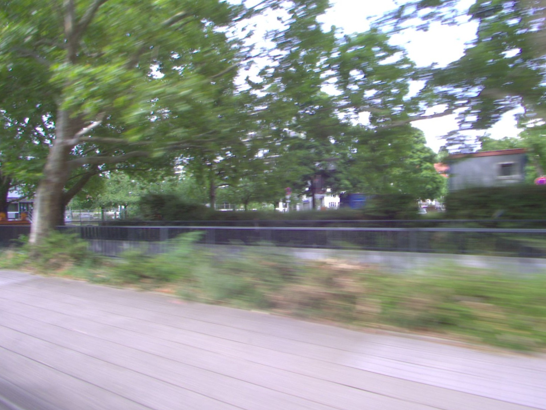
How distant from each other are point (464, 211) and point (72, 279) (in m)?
10.0

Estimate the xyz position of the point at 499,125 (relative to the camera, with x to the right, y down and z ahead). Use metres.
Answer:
(8.86, -3.01, 13.28)

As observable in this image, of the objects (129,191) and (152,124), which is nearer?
(152,124)

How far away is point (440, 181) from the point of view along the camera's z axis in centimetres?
4592

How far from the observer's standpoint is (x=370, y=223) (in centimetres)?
1165

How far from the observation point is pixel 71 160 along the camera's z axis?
10.2 m

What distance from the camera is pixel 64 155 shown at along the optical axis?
9.64 m

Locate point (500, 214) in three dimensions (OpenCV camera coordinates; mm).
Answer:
(6214, 252, 9217)

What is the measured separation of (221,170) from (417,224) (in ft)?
42.3

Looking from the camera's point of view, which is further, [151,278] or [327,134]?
[327,134]

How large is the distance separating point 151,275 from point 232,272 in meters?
1.42

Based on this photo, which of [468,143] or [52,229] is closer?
[52,229]

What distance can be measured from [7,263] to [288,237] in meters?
7.95

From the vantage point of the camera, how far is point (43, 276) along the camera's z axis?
25.5 ft

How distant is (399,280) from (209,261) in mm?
6115

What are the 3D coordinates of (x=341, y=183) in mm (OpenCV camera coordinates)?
(5455, -1598, 27745)

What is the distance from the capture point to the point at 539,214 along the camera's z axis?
333 inches

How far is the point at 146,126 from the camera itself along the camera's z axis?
7.05 m

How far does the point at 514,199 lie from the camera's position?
8795mm

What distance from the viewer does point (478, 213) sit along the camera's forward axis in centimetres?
955

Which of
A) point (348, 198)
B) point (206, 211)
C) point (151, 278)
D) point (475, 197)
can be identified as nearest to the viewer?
point (151, 278)

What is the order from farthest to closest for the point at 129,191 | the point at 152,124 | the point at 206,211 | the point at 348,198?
the point at 129,191 > the point at 348,198 > the point at 206,211 > the point at 152,124

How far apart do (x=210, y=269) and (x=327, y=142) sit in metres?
6.70
